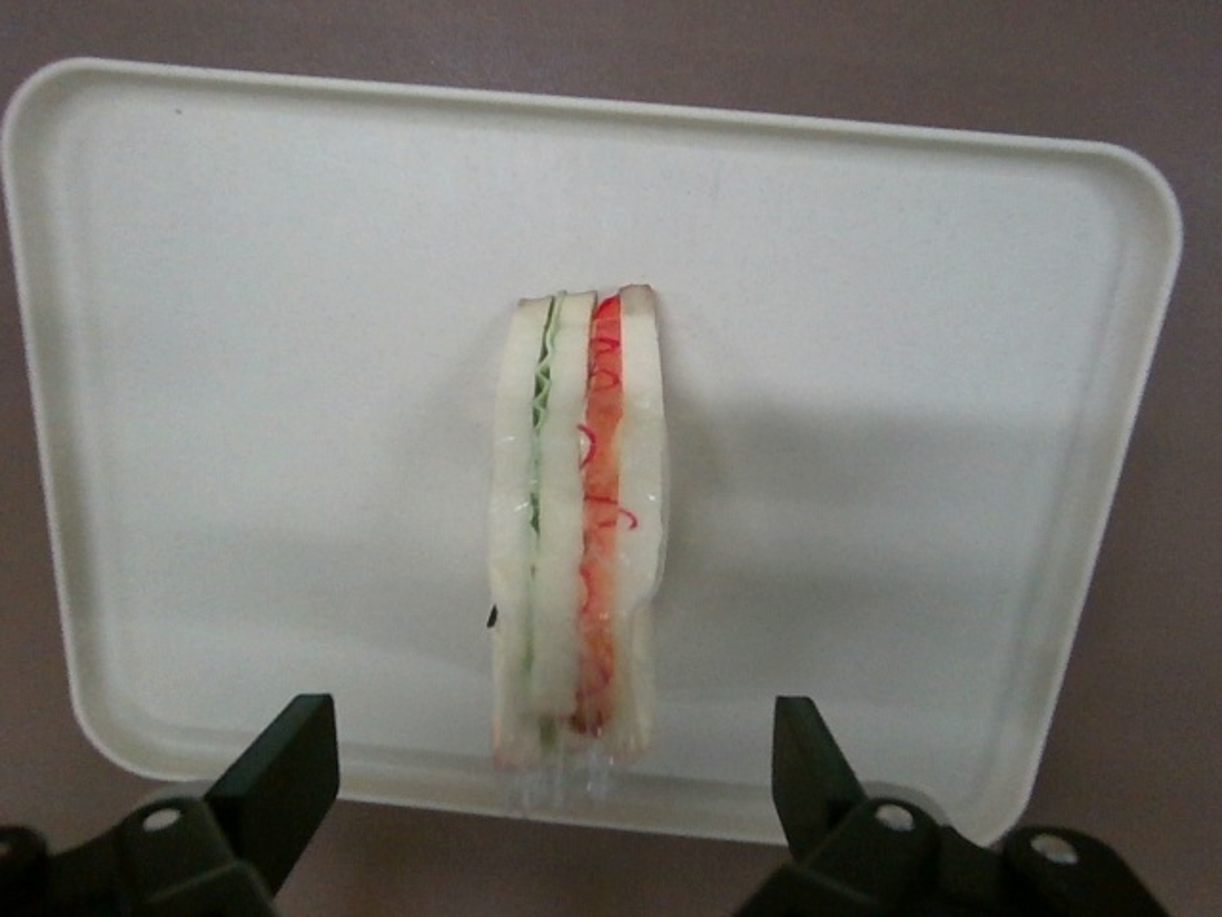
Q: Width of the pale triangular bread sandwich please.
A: 4.8 cm
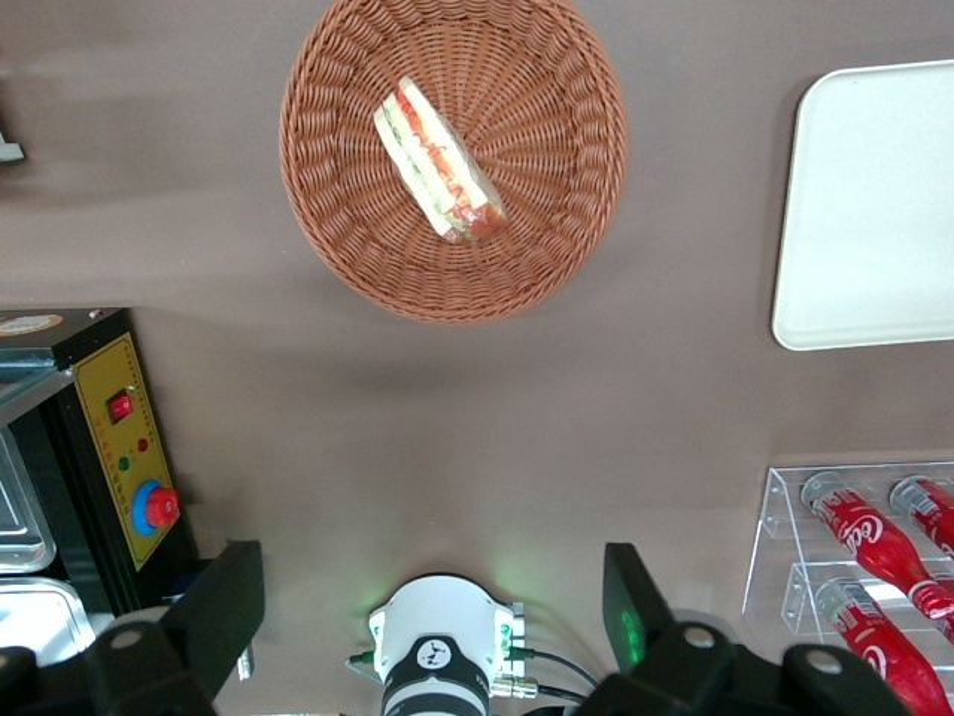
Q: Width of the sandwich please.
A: 5.3 cm
